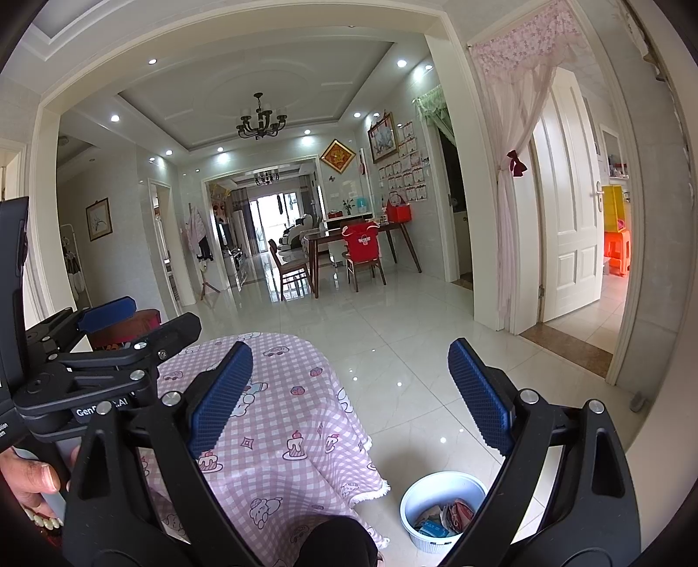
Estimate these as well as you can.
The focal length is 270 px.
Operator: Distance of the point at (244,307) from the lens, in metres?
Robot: approx. 3.26 m
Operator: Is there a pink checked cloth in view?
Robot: yes
